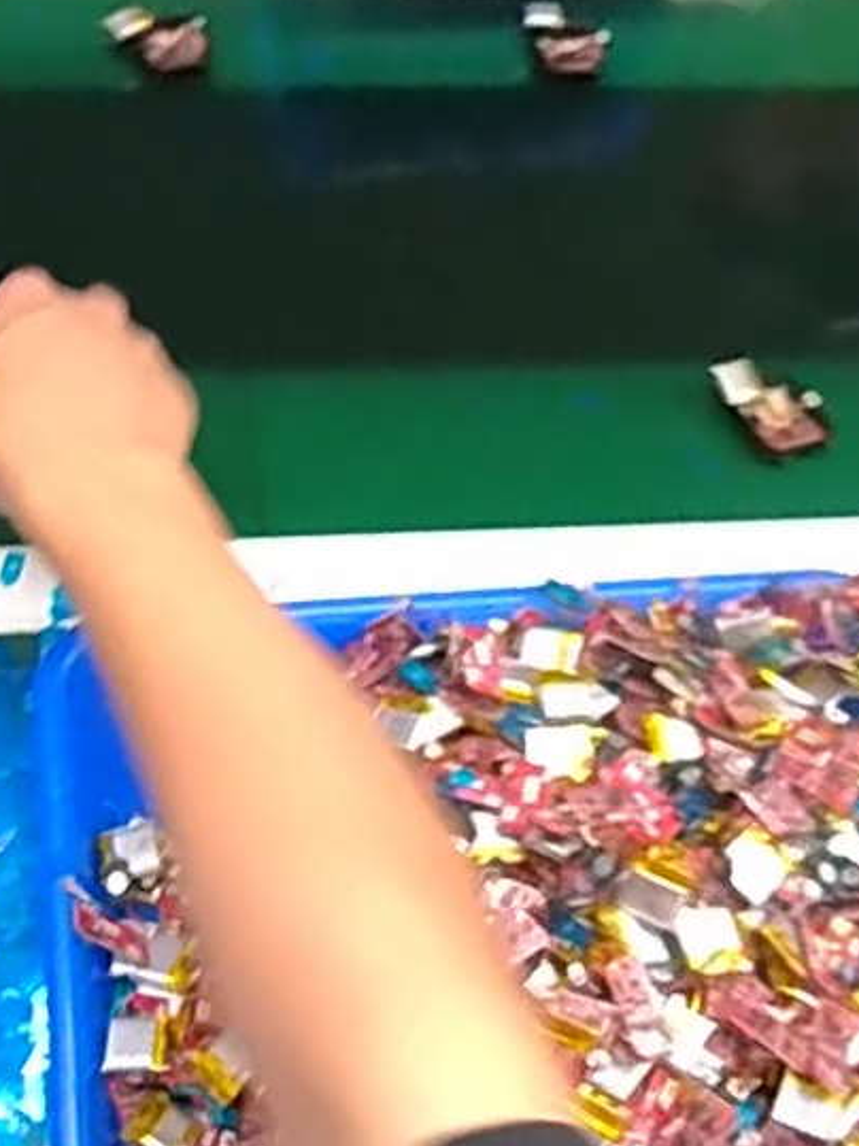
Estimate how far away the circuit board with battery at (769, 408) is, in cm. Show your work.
Opposite edges: (708, 372), (830, 432)
Actual size ≈ 6.1 cm
Size in pixels = √((830 - 708)² + (432 - 372)²) = 136 px
Focal length ≈ 1250 px
Distance = focal length × actual size / size in pixels = 1250 × 6.1 / 136 = 56.1 cm
